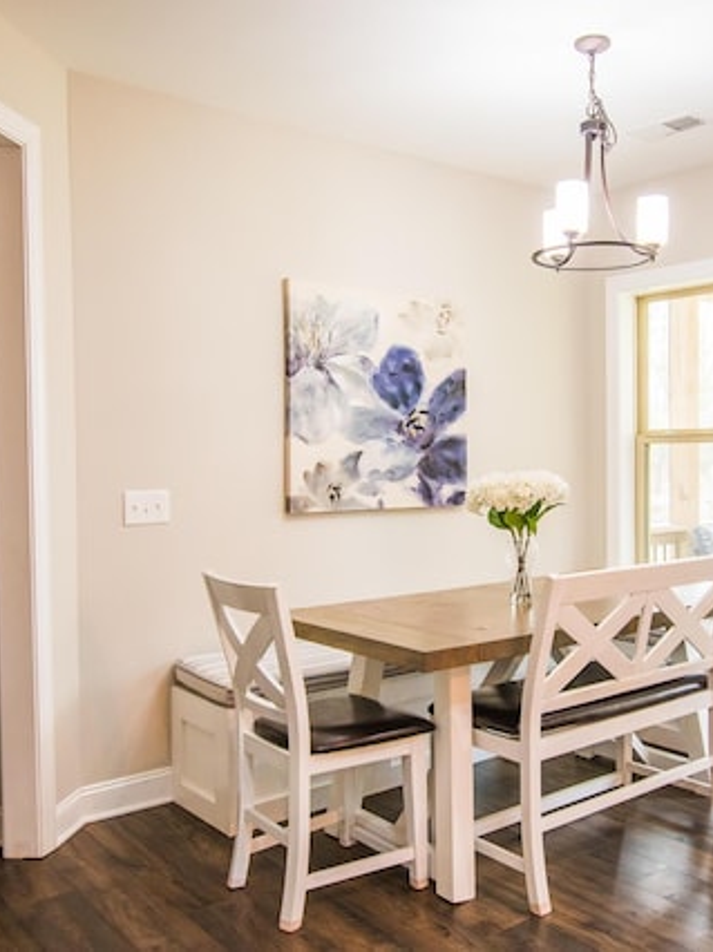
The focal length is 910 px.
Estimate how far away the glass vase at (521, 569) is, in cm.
302.3
